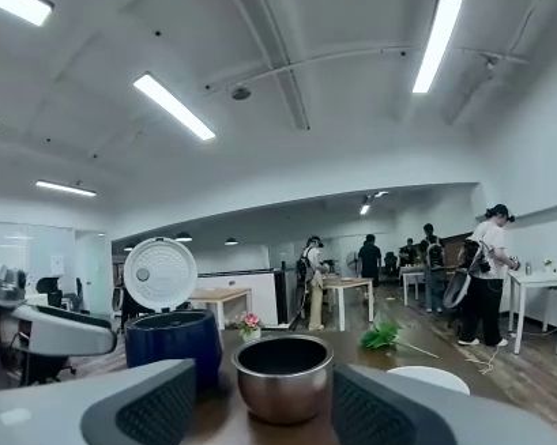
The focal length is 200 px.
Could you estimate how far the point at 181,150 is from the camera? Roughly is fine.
3.8 meters.
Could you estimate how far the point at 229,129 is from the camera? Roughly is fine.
3.5 meters.
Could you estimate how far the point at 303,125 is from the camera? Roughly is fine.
3.4 meters.
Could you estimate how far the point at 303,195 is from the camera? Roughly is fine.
3.3 meters.
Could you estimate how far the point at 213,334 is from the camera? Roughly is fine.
0.5 meters.
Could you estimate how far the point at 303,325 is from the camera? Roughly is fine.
3.1 meters.
